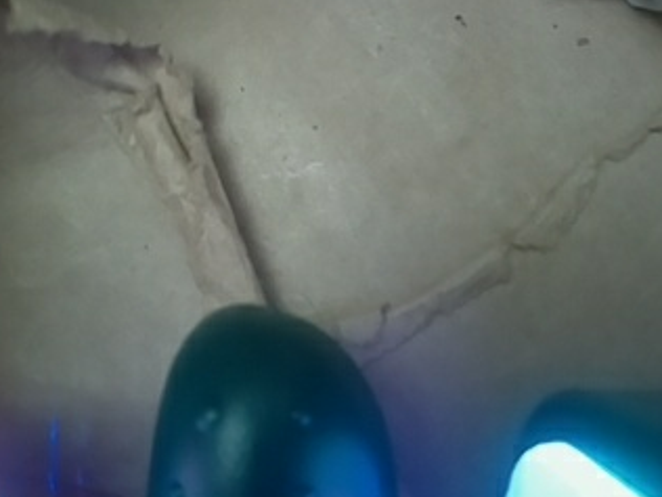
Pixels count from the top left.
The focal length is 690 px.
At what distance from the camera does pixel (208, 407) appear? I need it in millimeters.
Somewhere near 58 mm.
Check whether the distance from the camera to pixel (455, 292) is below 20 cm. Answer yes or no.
Yes
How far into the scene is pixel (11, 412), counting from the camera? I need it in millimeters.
Roughly 80 mm.
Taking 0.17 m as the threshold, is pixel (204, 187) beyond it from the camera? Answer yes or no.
No
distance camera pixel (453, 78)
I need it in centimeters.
8.5 cm, roughly.
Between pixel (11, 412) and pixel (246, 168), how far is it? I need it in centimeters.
Best guess: 4.1 cm.
